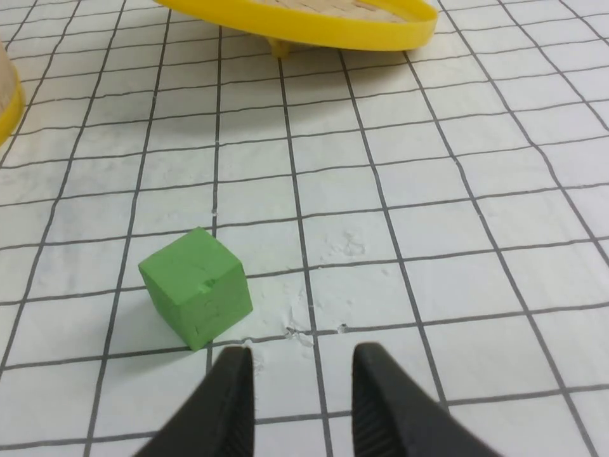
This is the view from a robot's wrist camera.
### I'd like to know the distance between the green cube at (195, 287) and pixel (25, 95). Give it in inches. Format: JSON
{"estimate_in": 11.4}

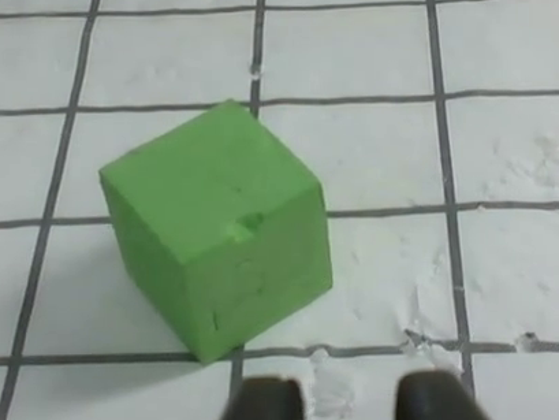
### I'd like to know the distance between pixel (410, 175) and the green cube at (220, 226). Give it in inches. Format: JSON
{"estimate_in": 2.7}

